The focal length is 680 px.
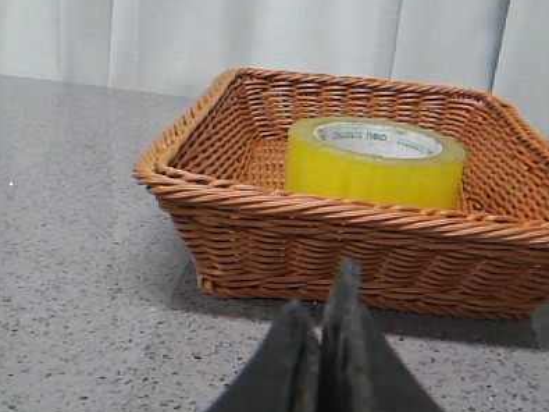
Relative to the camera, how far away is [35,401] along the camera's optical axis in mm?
266

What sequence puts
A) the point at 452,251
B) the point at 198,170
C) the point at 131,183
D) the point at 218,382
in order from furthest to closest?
1. the point at 131,183
2. the point at 198,170
3. the point at 452,251
4. the point at 218,382

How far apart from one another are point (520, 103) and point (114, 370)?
2.007ft

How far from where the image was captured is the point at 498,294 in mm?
328

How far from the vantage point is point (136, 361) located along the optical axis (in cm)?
29.5

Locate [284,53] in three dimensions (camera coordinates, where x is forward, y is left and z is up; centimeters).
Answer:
(77.2, -1.1, 17.2)

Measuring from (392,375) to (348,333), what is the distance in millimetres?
13

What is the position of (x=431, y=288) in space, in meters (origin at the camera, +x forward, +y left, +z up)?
(0.330, -0.077, -0.041)

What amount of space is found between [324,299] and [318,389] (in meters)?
0.245

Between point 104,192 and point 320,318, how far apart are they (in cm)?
21.2

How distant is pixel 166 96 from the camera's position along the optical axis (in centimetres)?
79.6

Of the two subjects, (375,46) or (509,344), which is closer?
(509,344)

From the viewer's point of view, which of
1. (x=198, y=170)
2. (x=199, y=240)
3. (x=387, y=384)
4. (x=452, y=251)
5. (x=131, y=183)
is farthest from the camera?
(x=131, y=183)

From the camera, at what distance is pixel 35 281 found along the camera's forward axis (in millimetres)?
354

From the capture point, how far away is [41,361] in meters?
0.290

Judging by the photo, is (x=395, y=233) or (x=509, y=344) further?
(x=509, y=344)

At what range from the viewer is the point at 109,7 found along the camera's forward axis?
2.534ft

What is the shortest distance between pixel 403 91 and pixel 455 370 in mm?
353

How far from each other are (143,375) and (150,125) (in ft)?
1.352

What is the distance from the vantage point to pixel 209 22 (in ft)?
2.520

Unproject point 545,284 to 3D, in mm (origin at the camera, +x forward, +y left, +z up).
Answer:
(320, -130, -38)

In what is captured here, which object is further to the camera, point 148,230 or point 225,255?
point 148,230

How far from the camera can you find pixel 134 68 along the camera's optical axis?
0.796 meters
